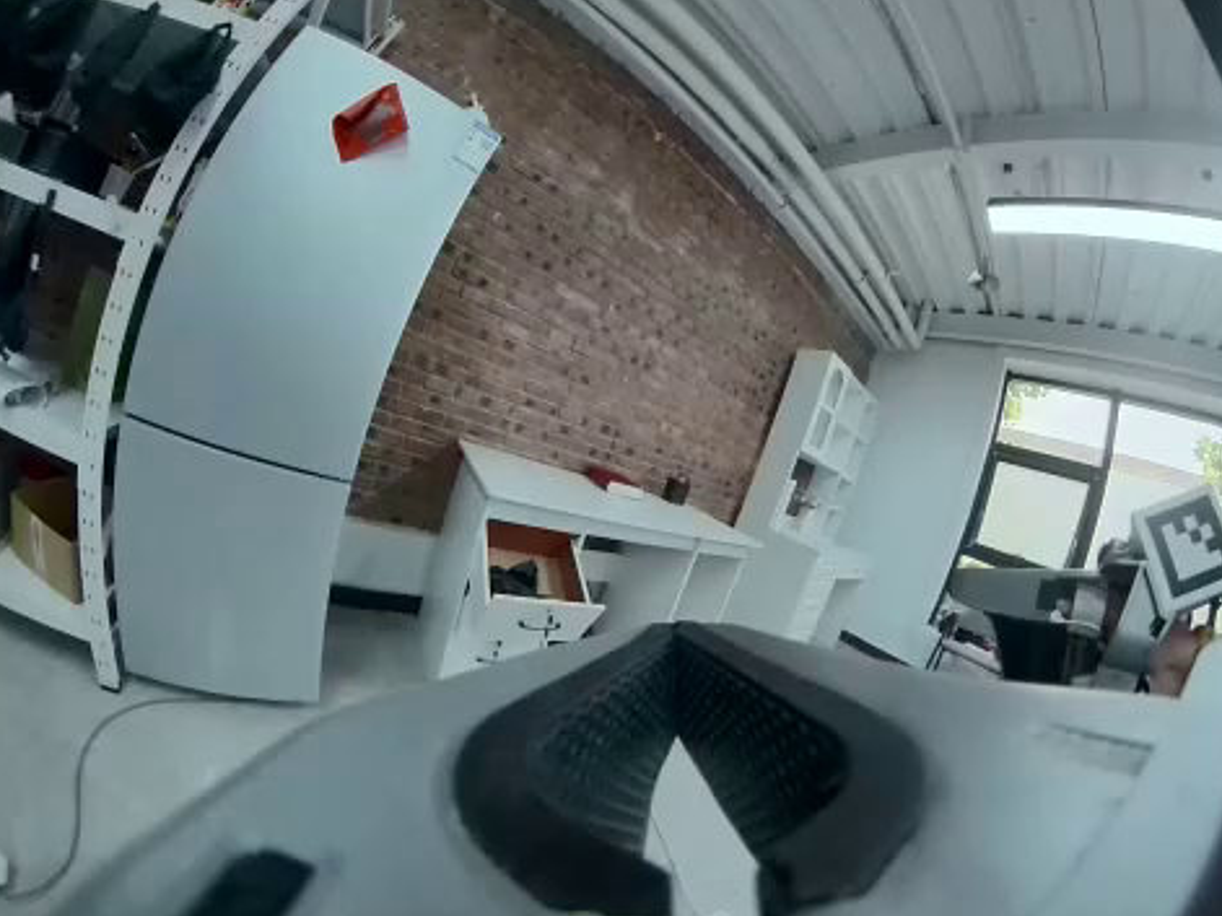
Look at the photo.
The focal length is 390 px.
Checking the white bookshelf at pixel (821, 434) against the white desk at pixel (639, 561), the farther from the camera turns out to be the white bookshelf.
